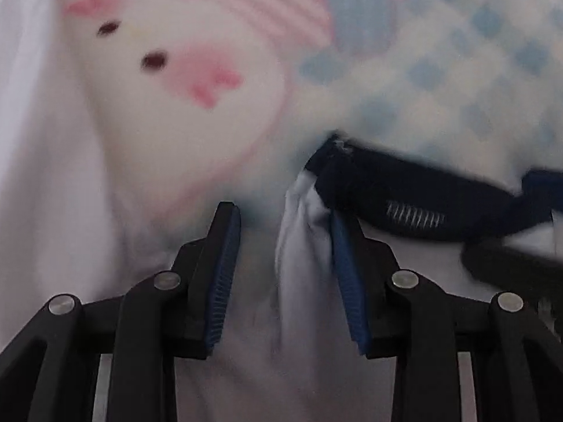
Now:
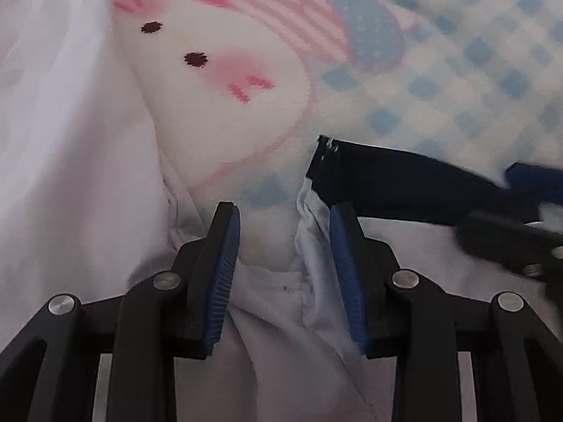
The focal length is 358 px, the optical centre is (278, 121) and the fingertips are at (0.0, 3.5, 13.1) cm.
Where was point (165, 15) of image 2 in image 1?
[124, 13]
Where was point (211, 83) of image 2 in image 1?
[172, 86]
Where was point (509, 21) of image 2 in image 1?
out of view
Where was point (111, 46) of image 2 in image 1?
[55, 57]
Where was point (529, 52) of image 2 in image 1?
[546, 17]
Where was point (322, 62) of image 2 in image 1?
[300, 49]
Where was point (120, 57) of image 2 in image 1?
[66, 68]
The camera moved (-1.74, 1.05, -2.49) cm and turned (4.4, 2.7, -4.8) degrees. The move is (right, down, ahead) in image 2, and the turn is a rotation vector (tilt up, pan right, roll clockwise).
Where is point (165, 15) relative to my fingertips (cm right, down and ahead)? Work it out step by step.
Same point in image 1: (124, 13)
Lens distortion: too large to triangulate
Estimated depth ≈ 18.7 cm
Right of the camera ≈ -6.3 cm
Down from the camera ≈ -6.0 cm
Offset = (right, down, depth) - fingertips = (-6.3, -6.0, 18.7) - (0.0, 3.5, 13.1) = (-6.3, -9.5, 5.6) cm
Between the fingers? no
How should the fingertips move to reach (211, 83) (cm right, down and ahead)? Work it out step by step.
Same point in image 1: (172, 86)
Lens distortion: small
With the camera's turn undone = (172, 86) rotated by (-4.4, -2.7, 4.8) degrees = (156, 104)
Disparity in x = 156 - 211 = -55 px
Pixels from centre = 156 - 278 = -122 px
Depth = (focal length × move right - pixels from centre × move ahead) / disparity = (358 × (-1.74) - (-122) × (-2.49)) / (-55) = (-622.92 - 303.78) / (-55) = -926.7 / (-55) = 16.8 cm
Right of the camera = (x - centre x) × depth / focal length = (211 - 278) × 16.8 / 358 = -3.1 cm
Down from the camera = (y - centre y) × depth / focal length = (83 - 121) × 16.8 / 358 = -1.8 cm
Offset = (right, down, depth) - fingertips = (-3.1, -1.8, 16.8) - (0.0, 3.5, 13.1) = (-3.1, -5.3, 3.7) cm
Between the fingers? no
